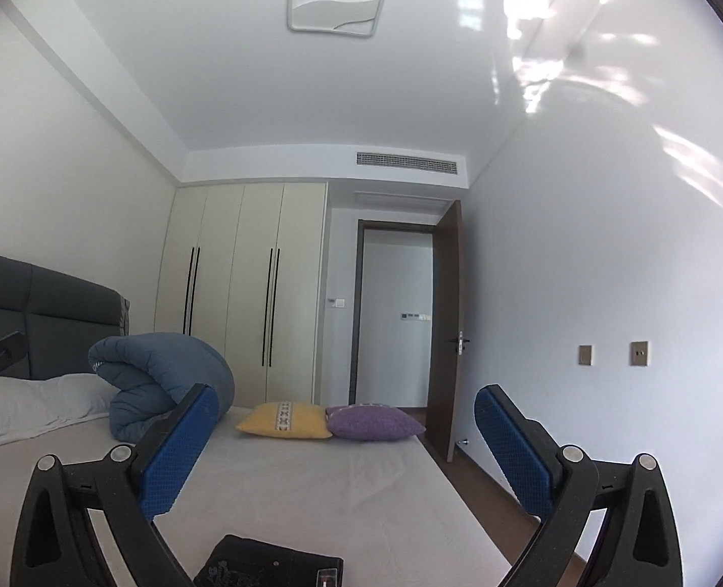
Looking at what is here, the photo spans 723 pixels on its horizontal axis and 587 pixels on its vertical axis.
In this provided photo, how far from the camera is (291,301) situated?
314.5 centimetres

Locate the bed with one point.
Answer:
(315, 482)

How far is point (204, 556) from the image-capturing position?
0.448 meters

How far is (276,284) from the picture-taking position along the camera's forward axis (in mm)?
3148

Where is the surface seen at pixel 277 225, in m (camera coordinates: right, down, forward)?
(-0.879, -0.723, 3.235)

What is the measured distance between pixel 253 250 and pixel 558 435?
10.444ft

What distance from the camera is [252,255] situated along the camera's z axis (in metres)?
3.167

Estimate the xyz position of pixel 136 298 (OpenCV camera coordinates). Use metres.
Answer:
(-2.186, 0.024, 2.546)

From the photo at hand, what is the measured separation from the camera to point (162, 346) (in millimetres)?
1221

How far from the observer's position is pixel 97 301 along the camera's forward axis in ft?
5.700

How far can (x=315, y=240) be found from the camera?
3260mm

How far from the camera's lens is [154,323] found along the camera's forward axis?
9.419 ft
